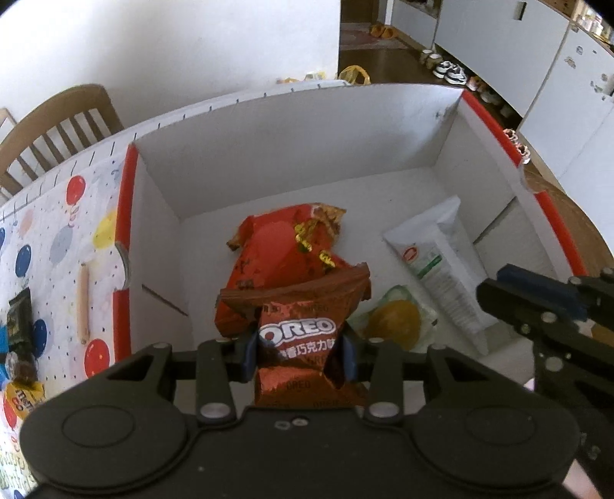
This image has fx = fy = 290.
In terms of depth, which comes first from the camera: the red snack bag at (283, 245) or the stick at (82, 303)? red snack bag
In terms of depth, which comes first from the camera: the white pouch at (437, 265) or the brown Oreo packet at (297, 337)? brown Oreo packet
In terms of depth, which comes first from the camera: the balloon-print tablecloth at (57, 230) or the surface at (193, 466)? surface at (193, 466)
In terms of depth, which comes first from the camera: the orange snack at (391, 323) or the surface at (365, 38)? orange snack at (391, 323)
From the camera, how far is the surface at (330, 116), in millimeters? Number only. 201
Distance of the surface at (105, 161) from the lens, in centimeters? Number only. 30.0
